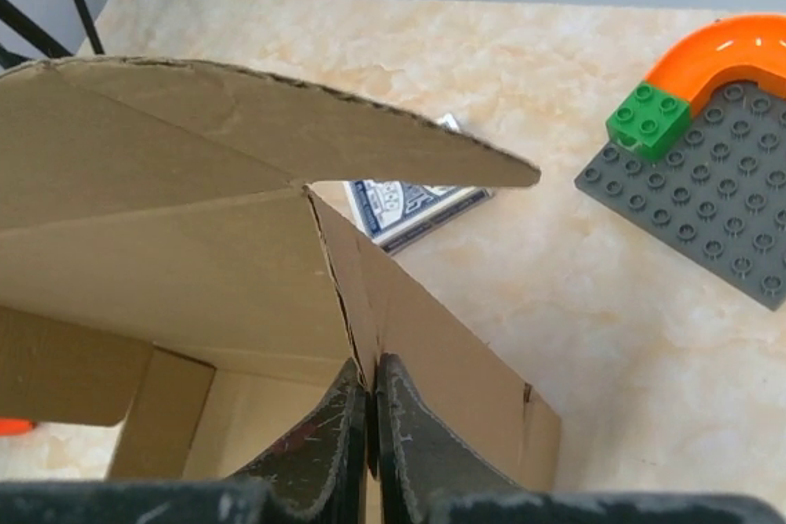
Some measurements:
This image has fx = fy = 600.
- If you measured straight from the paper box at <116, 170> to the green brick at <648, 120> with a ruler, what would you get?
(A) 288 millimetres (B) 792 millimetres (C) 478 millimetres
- (A)
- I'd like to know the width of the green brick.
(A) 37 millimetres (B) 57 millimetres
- (A)
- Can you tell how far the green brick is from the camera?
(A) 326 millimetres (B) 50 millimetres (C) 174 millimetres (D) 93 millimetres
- (A)
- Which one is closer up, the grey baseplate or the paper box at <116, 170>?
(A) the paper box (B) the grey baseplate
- (A)
